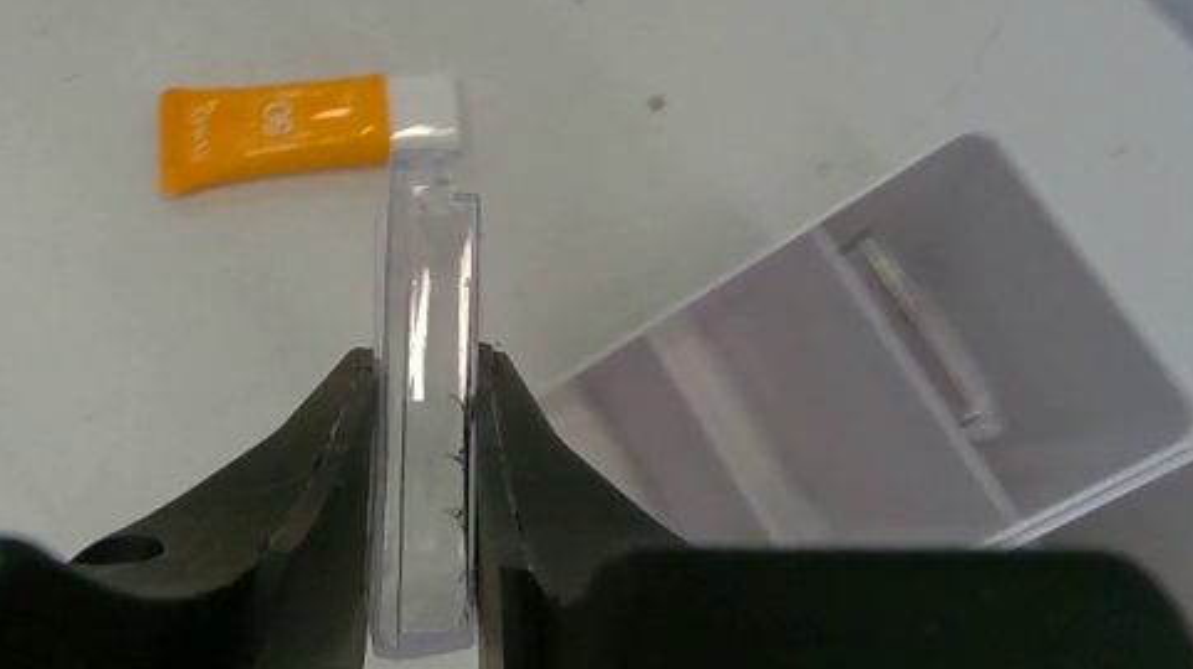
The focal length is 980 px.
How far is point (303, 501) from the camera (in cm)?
8.9
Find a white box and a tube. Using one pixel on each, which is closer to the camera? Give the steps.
White box: pixel (966, 365), depth ≈ 27.7 cm
Tube: pixel (296, 130), depth ≈ 37.2 cm
Depths: 27.7 < 37.2
Closer: white box
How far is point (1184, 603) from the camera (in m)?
0.272
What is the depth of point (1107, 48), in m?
0.425
